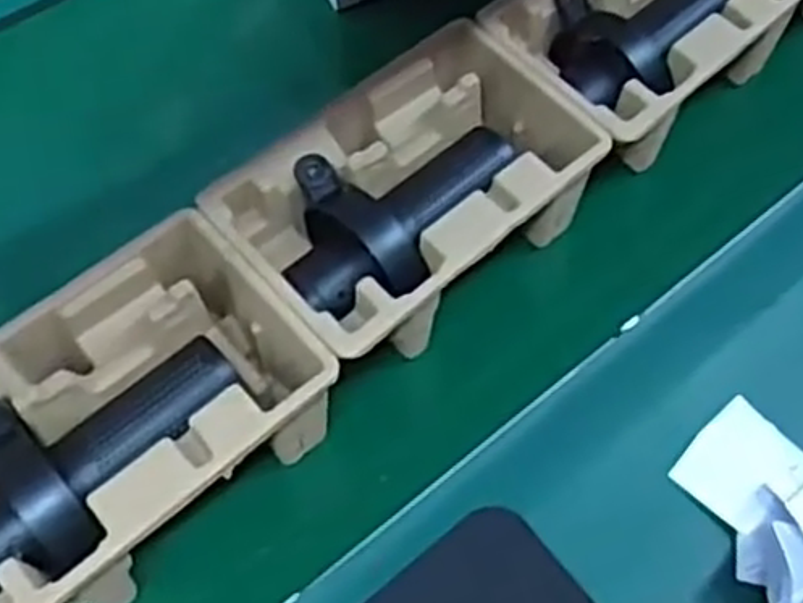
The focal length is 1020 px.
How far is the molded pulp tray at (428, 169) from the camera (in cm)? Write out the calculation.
Opposite edges: (295, 310), (559, 87)
True size ≈ 22.7 cm
Size in pixels = √((559 - 295)² + (310 - 87)²) = 346 px
Depth = focal length × true size / size in pixels = 1020 × 22.7 / 346 = 66.9 cm
